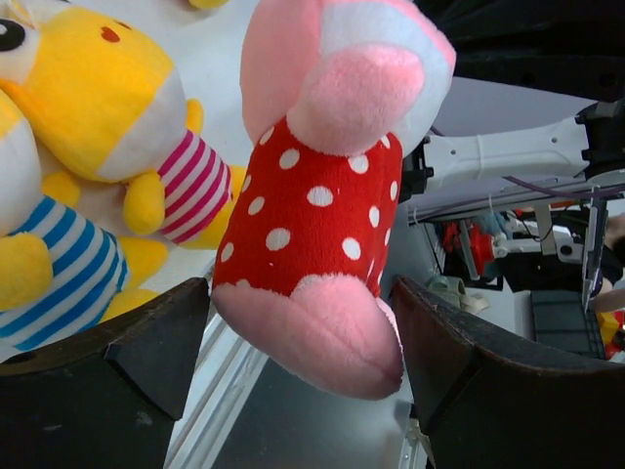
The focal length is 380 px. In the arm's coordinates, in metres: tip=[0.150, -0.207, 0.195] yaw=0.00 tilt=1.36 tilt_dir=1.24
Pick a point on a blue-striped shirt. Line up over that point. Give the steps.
Blue-striped shirt: at (90, 268)
Where the gripper would land: (300, 281)
Gap right in the image: about -0.023 m
Gap up in the image: about 0.016 m
Image right, in the arm's axes = (cos(yaw), sin(yaw)) = (cos(0.00), sin(0.00)) = (1.000, 0.000)
Image up, in the arm's axes = (-sin(yaw), cos(yaw)) = (0.000, 1.000)
Move = gap right * image right + gap up * image up = -0.023 * (1.000, 0.000) + 0.016 * (0.000, 1.000) = (-0.023, 0.016) m
New position = tip + move = (0.150, -0.207) + (-0.023, 0.016) = (0.127, -0.191) m
Distance to move = sqrt((-0.023)^2 + 0.016^2) = 0.028 m
Lined up to begin with (within 0.02 m)? 0.028 >= 0.02, so no
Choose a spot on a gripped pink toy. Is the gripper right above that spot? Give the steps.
Gripped pink toy: at (346, 78)
Where the gripper would land: (300, 281)
Gap right in the image: about -0.037 m, after correcting for the viewing angle (in raw pixels, the point is right of the landing spot)
Gap up in the image: about 0.050 m
Image right, in the arm's axes = (cos(yaw), sin(yaw)) = (cos(0.00), sin(0.00)) = (1.000, 0.000)
Image up, in the arm's axes = (-sin(yaw), cos(yaw)) = (0.000, 1.000)
Move = gap right * image right + gap up * image up = -0.037 * (1.000, 0.000) + 0.050 * (0.000, 1.000) = (-0.037, 0.050) m
New position = tip + move = (0.150, -0.207) + (-0.037, 0.050) = (0.113, -0.157) m
Distance to move = sqrt((-0.037)^2 + 0.050^2) = 0.062 m
Lined up (within 0.02 m)? 0.062 >= 0.02, so no
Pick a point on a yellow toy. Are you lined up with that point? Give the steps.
Yellow toy: at (96, 87)
Where the gripper would land: (300, 281)
Gap right in the image: about -0.036 m
Gap up in the image: about 0.120 m
Image right, in the arm's axes = (cos(yaw), sin(yaw)) = (cos(0.00), sin(0.00)) = (1.000, 0.000)
Image up, in the arm's axes = (-sin(yaw), cos(yaw)) = (0.000, 1.000)
Move = gap right * image right + gap up * image up = -0.036 * (1.000, 0.000) + 0.120 * (0.000, 1.000) = (-0.036, 0.120) m
New position = tip + move = (0.150, -0.207) + (-0.036, 0.120) = (0.114, -0.087) m
Distance to move = sqrt((-0.036)^2 + 0.120^2) = 0.125 m
Lined up (within 0.02 m)? 0.125 >= 0.02, so no
